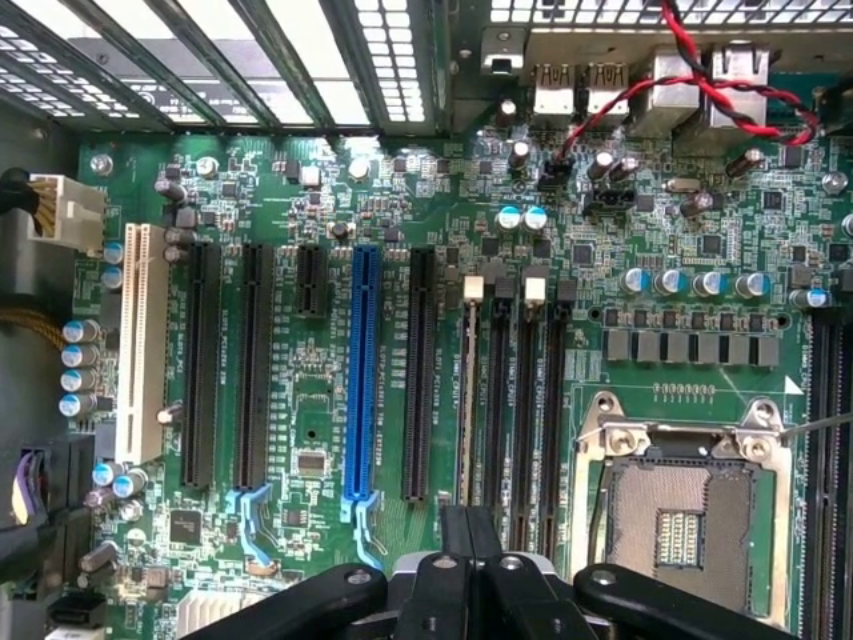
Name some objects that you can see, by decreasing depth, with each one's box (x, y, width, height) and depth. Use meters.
1. green motherboard: [79, 123, 774, 517]; 0.193 m
2. white power connector: [28, 175, 77, 78]; 0.183 m

